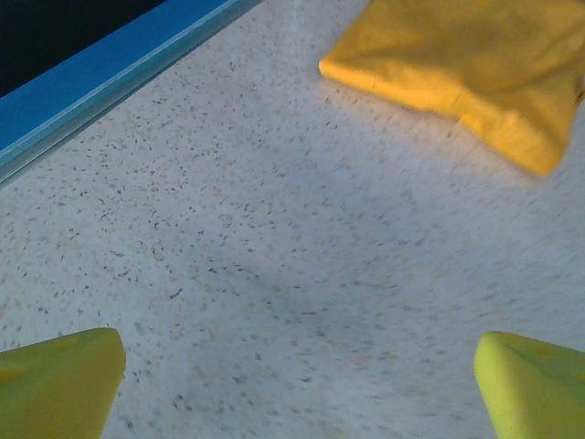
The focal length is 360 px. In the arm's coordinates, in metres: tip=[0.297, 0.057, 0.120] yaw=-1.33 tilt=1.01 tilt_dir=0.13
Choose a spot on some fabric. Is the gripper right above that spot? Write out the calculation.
Fabric: at (494, 64)
Where the gripper would land: (264, 387)
Gap right in the picture ≈ 0.173 m
Gap up in the picture ≈ 0.240 m
Picture right, in the arm's axes = (cos(yaw), sin(yaw)) = (cos(-1.33), sin(-1.33)) = (0.238, -0.971)
Picture up, in the arm's axes = (-sin(yaw), cos(yaw)) = (0.971, 0.238)
Move = gap right * picture right + gap up * picture up = 0.173 * (0.238, -0.971) + 0.240 * (0.971, 0.238) = (0.274, -0.111) m
Target = tip + move = (0.297, 0.057) + (0.274, -0.111) = (0.571, -0.054) m
Length of the move = sqrt(0.274^2 + (-0.111)^2) = 0.296 m
Lined up (within 0.02 m)? 0.296 >= 0.02, so no
